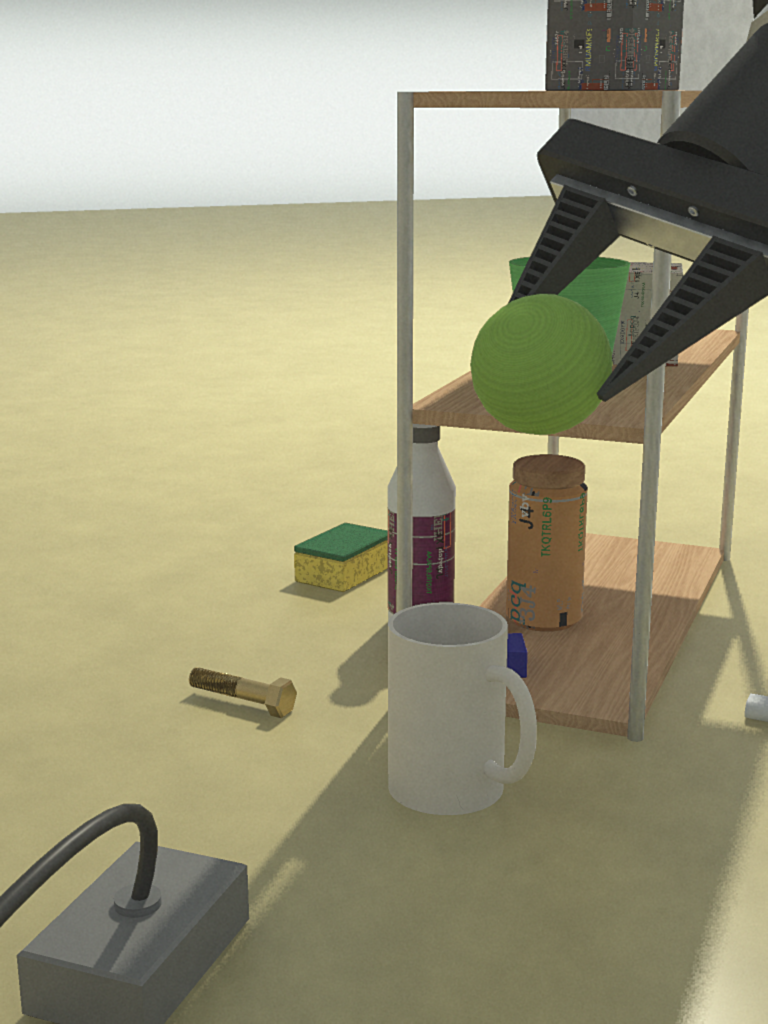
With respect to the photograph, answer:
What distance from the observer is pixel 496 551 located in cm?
136.4

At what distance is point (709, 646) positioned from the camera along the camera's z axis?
1130mm

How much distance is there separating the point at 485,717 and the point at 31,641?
1.501 feet

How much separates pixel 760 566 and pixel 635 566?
5.08 inches

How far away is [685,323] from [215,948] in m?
0.401

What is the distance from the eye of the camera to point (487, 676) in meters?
0.847

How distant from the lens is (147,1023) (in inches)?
25.80

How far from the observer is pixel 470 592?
125.3 cm

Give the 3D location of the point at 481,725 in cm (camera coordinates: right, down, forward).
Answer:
(6.1, 13.3, 85.7)

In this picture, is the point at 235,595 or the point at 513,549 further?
the point at 235,595

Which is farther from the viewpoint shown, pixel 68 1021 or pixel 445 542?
pixel 445 542

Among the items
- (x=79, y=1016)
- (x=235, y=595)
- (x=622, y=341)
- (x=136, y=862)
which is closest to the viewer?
(x=79, y=1016)

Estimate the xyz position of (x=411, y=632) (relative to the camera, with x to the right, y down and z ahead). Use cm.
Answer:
(1.8, 7.9, 90.1)

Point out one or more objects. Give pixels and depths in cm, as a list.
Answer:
- bolt (248,690): 101.1 cm
- sponge (341,557): 124.2 cm

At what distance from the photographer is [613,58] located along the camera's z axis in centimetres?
95.6

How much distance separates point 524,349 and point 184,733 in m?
0.512

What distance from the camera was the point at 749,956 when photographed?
0.726 meters

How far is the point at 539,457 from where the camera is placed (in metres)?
1.134
